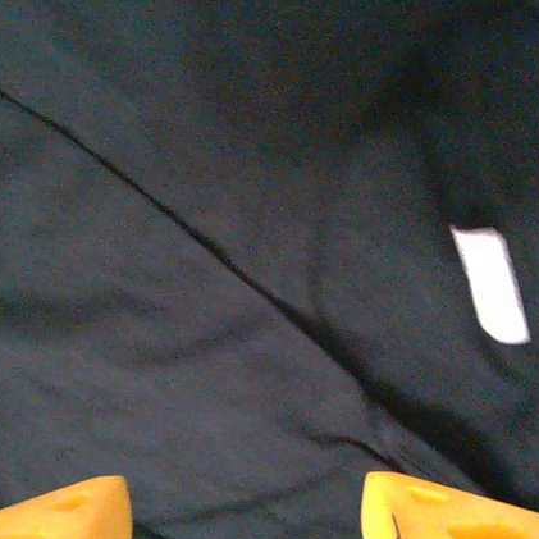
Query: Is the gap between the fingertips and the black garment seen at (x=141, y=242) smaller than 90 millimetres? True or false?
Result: false
